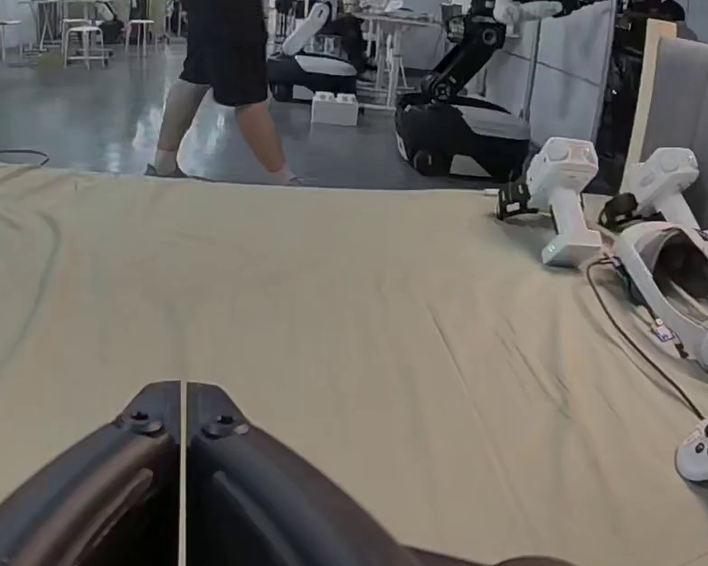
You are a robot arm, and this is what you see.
Q1. Estimate the distance from the camera to pixel [186, 240].
(A) 0.38 m
(B) 0.68 m
A1. (B)

Q2. Please report the distance between the lens and pixel [248, 165].
(A) 2.43 m
(B) 1.31 m
(C) 0.70 m
(D) 0.38 m
A2. (A)

Q3. Determine whether pixel [565, 188] is positioned farther from the camera than pixel [321, 183].
(A) No
(B) Yes
A3. (A)

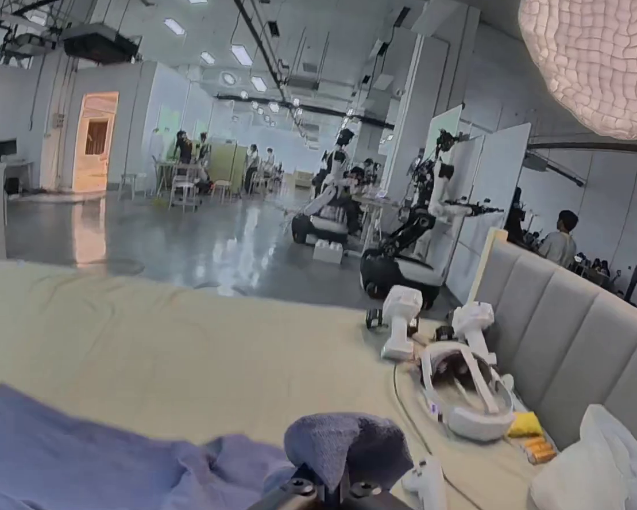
Q4. Estimate the distance from the camera to pixel [214, 46].
(A) 6.06 m
(B) 11.91 m
(C) 23.41 m
(D) 3.08 m
A4. (A)

Q5. Please report the distance between the lens and pixel [424, 104].
(A) 5.43 m
(B) 11.36 m
A5. (A)

Q6. Determine whether pixel [225, 218] is positioned farther from the camera than pixel [58, 295].
(A) Yes
(B) No
A6. (A)

